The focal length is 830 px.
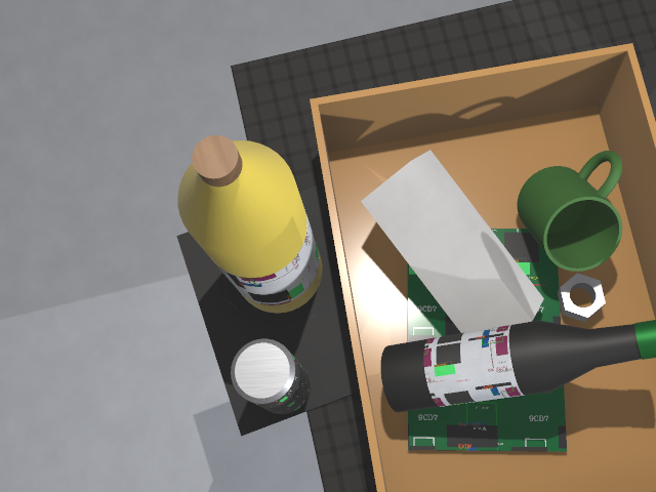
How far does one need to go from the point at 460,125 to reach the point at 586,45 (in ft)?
0.564

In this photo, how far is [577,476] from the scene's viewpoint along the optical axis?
75.8 cm

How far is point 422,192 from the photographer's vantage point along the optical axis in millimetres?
718

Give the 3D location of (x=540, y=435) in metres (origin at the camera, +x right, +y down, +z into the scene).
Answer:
(0.198, 0.177, 0.761)

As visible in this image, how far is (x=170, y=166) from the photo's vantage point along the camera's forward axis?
1700 mm

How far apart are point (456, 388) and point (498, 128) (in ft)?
0.991

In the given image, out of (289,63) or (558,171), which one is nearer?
(558,171)

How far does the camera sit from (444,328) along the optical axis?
795mm

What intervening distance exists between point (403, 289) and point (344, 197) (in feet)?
0.373

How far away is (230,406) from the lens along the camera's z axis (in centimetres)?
156.2

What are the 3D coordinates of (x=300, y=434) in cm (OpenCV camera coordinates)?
(-5.0, 35.0, 153.9)

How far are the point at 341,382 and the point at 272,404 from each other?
12.9cm

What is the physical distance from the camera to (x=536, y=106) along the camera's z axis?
830 mm

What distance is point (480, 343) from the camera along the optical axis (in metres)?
0.686

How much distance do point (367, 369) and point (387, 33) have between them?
1.204 ft

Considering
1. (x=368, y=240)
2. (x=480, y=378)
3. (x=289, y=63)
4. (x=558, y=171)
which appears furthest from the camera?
(x=289, y=63)

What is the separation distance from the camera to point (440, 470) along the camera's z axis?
76.9 cm

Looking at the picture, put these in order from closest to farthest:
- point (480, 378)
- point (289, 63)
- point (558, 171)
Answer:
point (480, 378) < point (558, 171) < point (289, 63)

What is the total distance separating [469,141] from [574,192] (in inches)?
6.46

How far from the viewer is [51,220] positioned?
1687mm

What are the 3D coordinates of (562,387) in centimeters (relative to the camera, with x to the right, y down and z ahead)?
(22.2, 13.4, 77.1)

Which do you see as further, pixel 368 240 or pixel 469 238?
pixel 368 240

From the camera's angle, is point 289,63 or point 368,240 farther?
point 289,63
